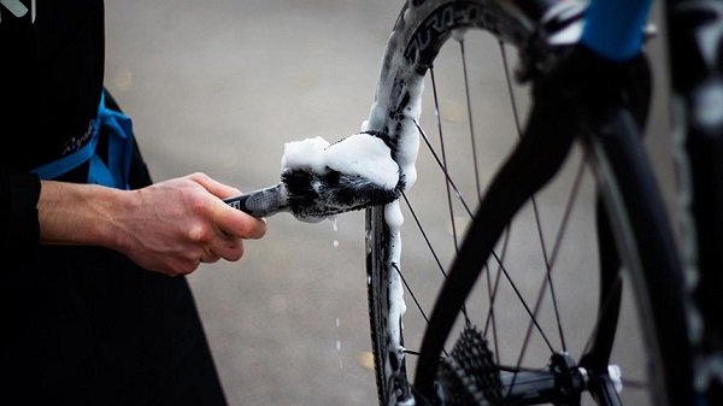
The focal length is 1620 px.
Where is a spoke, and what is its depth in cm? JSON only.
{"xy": [444, 158], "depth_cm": 152.6}
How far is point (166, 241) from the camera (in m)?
1.503
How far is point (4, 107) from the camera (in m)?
1.511
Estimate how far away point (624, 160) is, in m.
1.031
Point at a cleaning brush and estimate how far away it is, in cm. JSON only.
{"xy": [328, 180], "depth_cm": 140.5}
